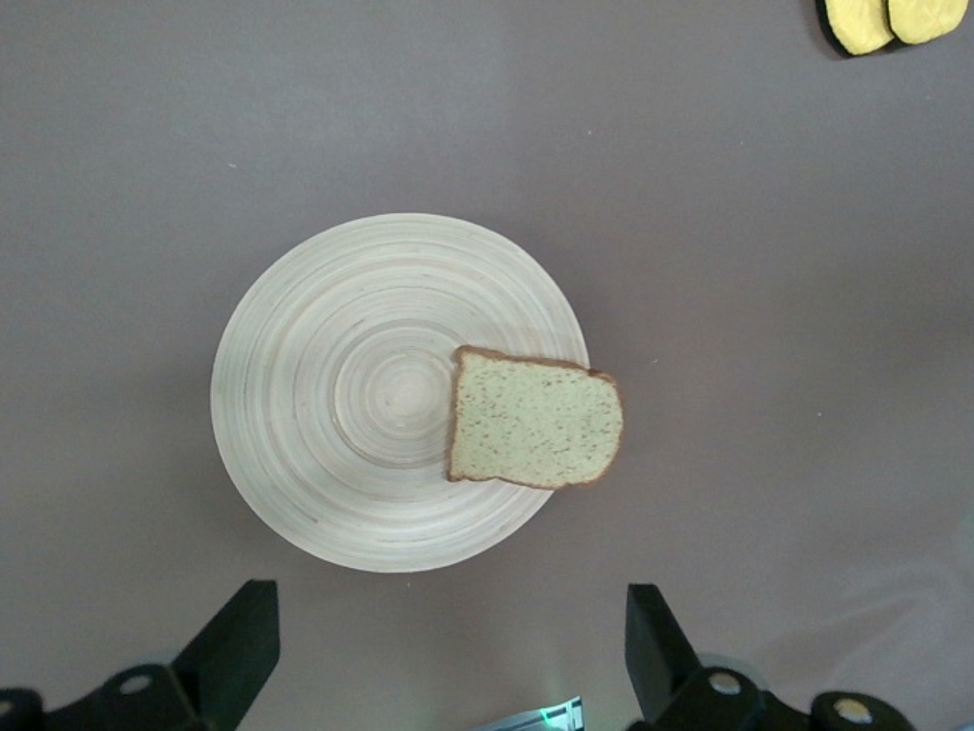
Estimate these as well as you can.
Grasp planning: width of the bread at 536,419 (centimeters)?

13.9 cm wide.

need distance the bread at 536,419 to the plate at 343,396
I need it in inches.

Just about 6.3 in.

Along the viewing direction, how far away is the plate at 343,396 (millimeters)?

I'd estimate 483 mm.

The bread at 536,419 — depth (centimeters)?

Roughly 48.7 cm from the viewpoint.

